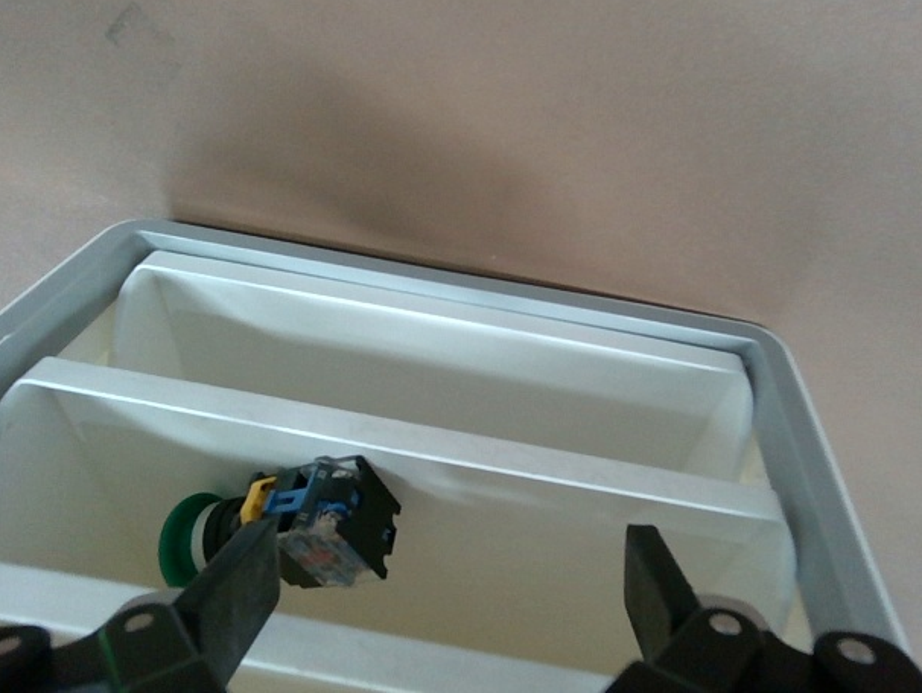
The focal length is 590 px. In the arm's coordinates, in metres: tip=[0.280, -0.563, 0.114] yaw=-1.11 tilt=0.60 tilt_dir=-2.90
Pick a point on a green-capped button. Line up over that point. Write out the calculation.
Green-capped button: pixel (302, 518)
Going straight down, the gripper lands at: (469, 468)
Offset right in the picture ≈ -0.053 m
Offset up in the picture ≈ -0.015 m
Picture right, in the arm's axes = (cos(yaw), sin(yaw)) = (cos(-1.11), sin(-1.11)) = (0.445, -0.896)
Picture up, in the arm's axes = (-sin(yaw), cos(yaw)) = (0.896, 0.445)
Move = offset right × picture right + offset up × picture up = -0.053 × (0.445, -0.896) + (-0.015) × (0.896, 0.445) = (-0.037, 0.041) m
Target = tip + move = (0.280, -0.563) + (-0.037, 0.041) = (0.243, -0.522) m
Distance to move = √((-0.037)² + 0.041²) = 0.055 m
Already lined up (within 0.02 m)? 0.055 ≥ 0.02, so no
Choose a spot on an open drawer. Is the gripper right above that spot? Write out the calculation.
Open drawer: pixel (454, 290)
Going straight down, the gripper lands at: (469, 468)
Offset right in the picture ≈ -0.020 m
Offset up in the picture ≈ 0.014 m
Picture right, in the arm's axes = (cos(yaw), sin(yaw)) = (cos(-1.11), sin(-1.11)) = (0.445, -0.896)
Picture up, in the arm's axes = (-sin(yaw), cos(yaw)) = (0.896, 0.445)
Move = offset right × picture right + offset up × picture up = -0.020 × (0.445, -0.896) + 0.014 × (0.896, 0.445) = (0.004, 0.024) m
Target = tip + move = (0.280, -0.563) + (0.004, 0.024) = (0.284, -0.539) m
Distance to move = √(0.004² + 0.024²) = 0.024 m
Lined up (within 0.02 m)? 0.024 ≥ 0.02, so no
